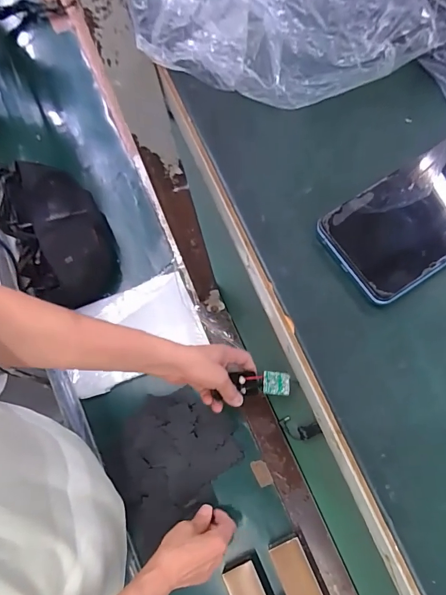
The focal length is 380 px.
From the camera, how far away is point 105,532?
0.48 meters

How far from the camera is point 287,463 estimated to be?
0.61 metres

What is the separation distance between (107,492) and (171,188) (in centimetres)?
41.2

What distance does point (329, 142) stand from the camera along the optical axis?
300 millimetres

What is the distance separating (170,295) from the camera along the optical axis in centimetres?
78.2

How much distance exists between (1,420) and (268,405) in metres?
0.41

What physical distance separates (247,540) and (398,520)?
48.8 cm

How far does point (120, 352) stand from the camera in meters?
0.51

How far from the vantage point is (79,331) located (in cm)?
49.7

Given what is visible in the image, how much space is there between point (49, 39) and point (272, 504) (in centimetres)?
118.7

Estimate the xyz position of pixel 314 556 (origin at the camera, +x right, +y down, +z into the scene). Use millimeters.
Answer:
(151, 431, 540)

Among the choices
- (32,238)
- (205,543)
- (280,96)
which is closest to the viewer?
(280,96)

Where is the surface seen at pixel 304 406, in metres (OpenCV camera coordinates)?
(0.147, 0.199, 0.642)

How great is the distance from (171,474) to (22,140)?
32.21 inches

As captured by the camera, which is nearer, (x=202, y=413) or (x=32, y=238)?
(x=202, y=413)

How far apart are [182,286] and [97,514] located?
1.441ft

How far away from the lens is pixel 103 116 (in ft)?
3.26

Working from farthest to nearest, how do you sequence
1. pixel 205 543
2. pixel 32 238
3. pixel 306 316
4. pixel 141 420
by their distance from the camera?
pixel 32 238
pixel 141 420
pixel 205 543
pixel 306 316

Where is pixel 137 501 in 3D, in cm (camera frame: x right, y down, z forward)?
(-14.4, 34.7, 60.3)

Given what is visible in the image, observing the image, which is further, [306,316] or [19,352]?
[19,352]

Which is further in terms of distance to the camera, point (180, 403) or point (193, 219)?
point (180, 403)

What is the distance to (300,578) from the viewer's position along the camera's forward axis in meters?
0.49

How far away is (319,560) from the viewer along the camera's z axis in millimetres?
534
